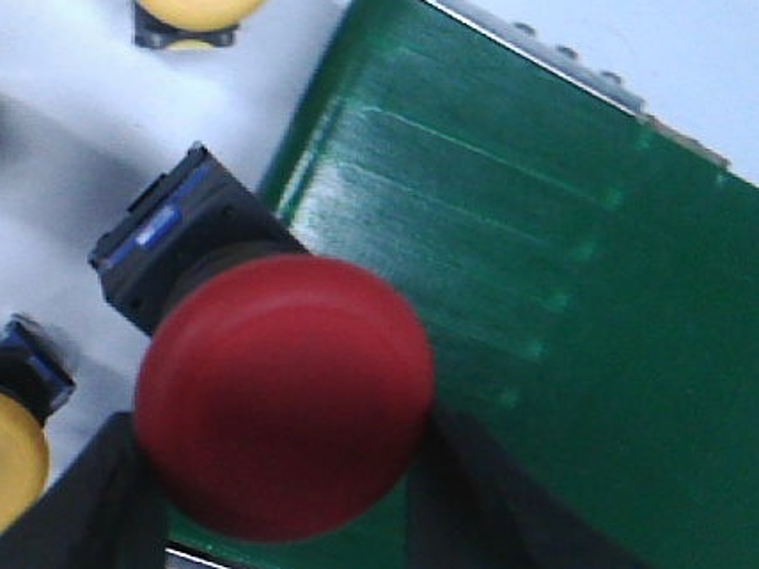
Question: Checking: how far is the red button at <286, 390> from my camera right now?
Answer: 10.7 cm

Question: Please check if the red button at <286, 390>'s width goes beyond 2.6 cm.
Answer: Yes

